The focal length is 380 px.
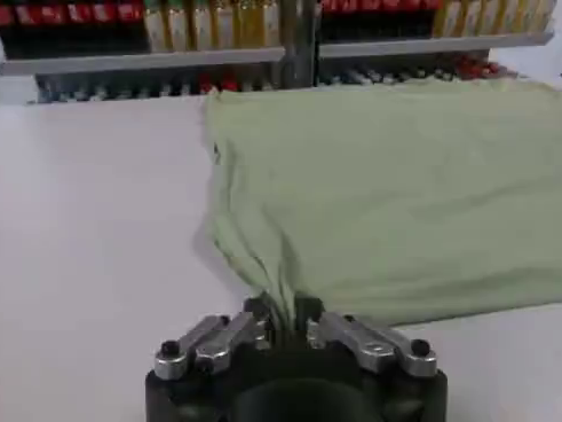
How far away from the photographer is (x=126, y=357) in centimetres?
19.1

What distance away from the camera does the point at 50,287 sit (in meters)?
0.226

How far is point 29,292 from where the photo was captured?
222 mm

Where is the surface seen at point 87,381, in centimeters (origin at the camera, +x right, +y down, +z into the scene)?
(-9.5, 8.3, 17.8)

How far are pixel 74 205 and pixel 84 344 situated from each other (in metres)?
0.146

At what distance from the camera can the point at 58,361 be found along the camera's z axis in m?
0.185

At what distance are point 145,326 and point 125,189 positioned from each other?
15.6 centimetres

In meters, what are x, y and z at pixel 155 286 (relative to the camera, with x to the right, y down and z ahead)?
(-0.079, 0.047, 0.233)

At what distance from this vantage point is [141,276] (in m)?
0.238

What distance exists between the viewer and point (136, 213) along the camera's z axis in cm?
29.5

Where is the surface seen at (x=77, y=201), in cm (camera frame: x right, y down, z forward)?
(-17.2, -0.8, 30.9)

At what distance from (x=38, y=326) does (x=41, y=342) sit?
0.040 feet

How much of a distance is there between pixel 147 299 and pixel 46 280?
69mm

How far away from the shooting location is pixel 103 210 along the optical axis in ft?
0.977

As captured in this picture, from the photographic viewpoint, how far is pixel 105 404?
0.558 ft

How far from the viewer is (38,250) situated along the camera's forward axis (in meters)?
0.254
